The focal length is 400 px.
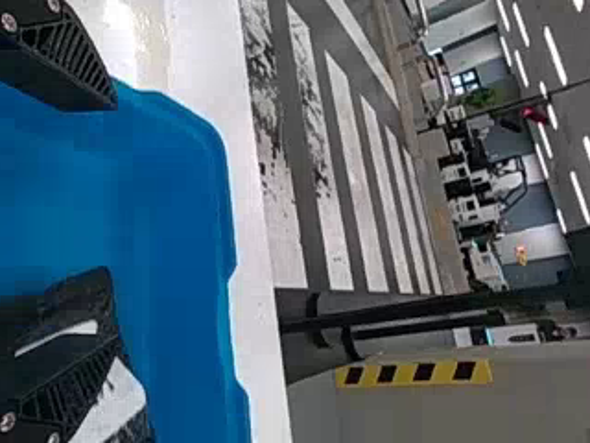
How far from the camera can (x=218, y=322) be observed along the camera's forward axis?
29.0 centimetres

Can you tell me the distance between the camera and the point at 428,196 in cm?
704.2

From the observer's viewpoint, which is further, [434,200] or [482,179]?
[482,179]

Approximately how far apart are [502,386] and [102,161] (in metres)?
2.101

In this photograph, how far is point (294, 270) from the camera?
218.3 centimetres

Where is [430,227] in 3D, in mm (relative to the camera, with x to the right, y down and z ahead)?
(2146, 102, 6576)

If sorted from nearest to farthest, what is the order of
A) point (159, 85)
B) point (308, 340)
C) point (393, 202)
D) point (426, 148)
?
point (159, 85) → point (308, 340) → point (393, 202) → point (426, 148)

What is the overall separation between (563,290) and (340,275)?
1.611 m

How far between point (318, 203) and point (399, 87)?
4974mm

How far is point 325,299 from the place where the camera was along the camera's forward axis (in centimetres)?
239.2

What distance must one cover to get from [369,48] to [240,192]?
5.894m

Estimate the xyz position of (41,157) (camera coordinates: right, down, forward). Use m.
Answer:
(-0.175, -0.044, 0.262)

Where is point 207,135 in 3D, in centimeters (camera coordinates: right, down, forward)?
(-7.1, -6.9, 31.8)

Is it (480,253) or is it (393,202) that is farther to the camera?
(480,253)

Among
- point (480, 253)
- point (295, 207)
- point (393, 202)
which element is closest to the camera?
point (295, 207)

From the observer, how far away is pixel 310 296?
90.37 inches

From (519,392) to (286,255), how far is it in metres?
1.234

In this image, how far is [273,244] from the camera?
2057mm

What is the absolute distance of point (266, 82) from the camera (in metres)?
2.446

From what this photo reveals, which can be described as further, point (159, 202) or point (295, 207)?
point (295, 207)

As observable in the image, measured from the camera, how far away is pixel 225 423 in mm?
271

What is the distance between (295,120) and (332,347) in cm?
148.4

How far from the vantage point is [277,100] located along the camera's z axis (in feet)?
8.302
